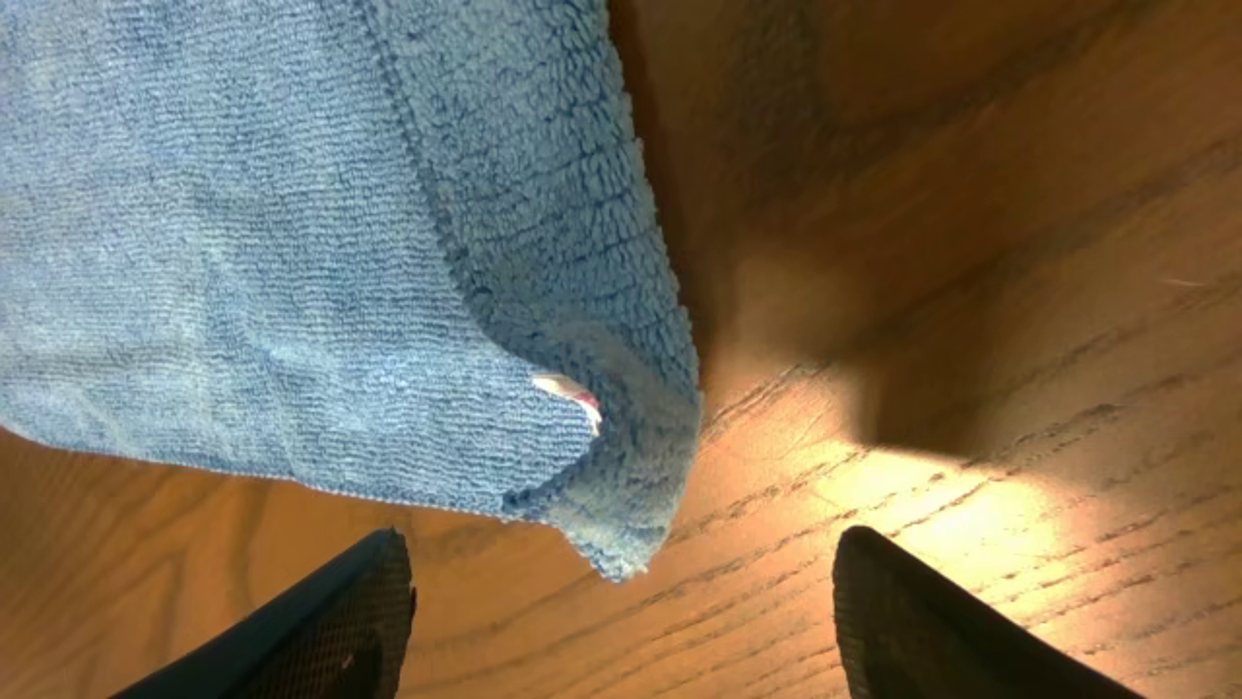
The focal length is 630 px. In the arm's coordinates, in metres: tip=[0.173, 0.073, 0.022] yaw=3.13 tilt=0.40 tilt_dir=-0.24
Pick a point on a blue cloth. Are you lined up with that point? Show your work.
Blue cloth: pixel (330, 233)
Where the gripper would land: (650, 519)
Gap right in the picture ≈ -0.077 m
Gap up in the picture ≈ 0.042 m
Picture right, in the arm's axes = (cos(yaw), sin(yaw)) = (cos(3.13), sin(3.13)) = (-1.000, 0.012)
Picture up, in the arm's axes = (-sin(yaw), cos(yaw)) = (-0.012, -1.000)
Move = gap right · picture right + gap up · picture up = -0.077 · (-1.000, 0.012) + 0.042 · (-0.012, -1.000) = (0.076, -0.043) m
Goal = tip + move = (0.173, 0.073) + (0.076, -0.043) = (0.249, 0.030) m
Distance to move = √(0.076² + (-0.043)²) = 0.087 m
Lined up (within 0.02 m)? 0.087 ≥ 0.02, so no
